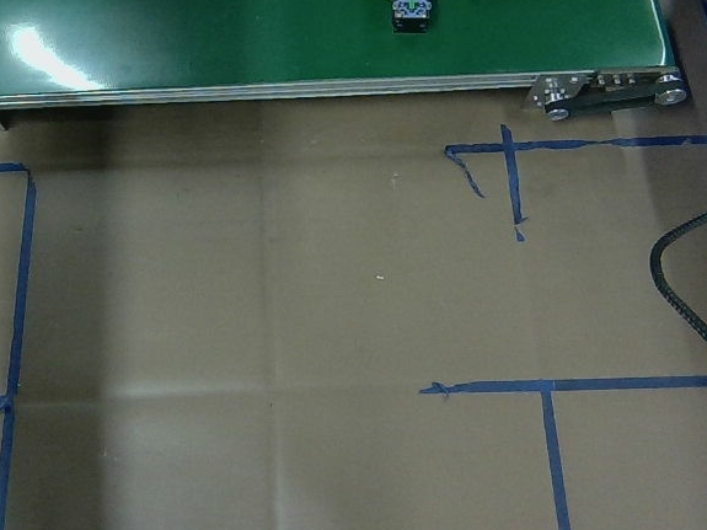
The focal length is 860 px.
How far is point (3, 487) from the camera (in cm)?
76.5
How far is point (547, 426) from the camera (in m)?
0.765
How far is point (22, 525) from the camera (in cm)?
74.8
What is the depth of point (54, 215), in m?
0.871
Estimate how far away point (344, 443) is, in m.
0.767
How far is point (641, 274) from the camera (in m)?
0.822
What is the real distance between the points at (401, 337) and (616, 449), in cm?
20.5
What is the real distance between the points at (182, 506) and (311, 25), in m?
0.472
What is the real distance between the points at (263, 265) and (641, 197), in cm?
37.7
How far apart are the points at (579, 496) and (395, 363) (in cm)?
18.9
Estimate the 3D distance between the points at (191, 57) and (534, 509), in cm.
52.0
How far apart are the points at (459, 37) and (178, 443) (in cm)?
47.3
